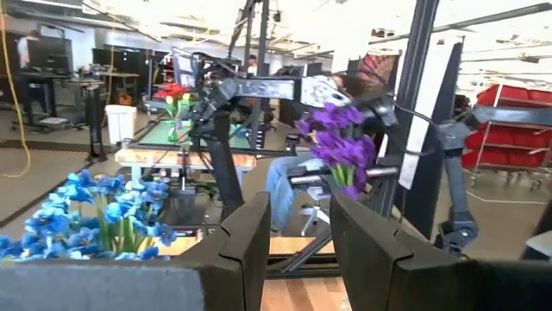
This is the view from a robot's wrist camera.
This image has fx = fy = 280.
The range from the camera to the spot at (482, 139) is 3.98m.
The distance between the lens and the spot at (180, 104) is 1.99m.
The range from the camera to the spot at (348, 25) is 4.67m.
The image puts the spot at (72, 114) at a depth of 4.77m.
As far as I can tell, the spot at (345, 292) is 0.65m from the camera.
